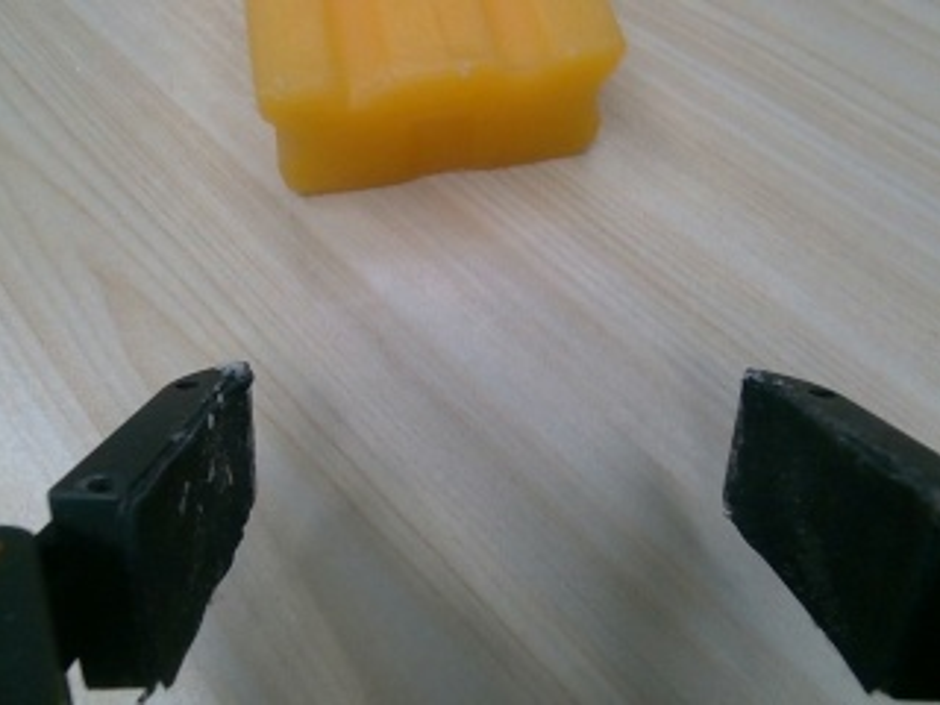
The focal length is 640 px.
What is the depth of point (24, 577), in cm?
5.7
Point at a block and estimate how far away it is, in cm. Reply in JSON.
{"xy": [436, 86], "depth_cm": 12.1}
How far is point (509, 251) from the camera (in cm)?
13.9
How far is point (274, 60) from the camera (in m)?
0.120
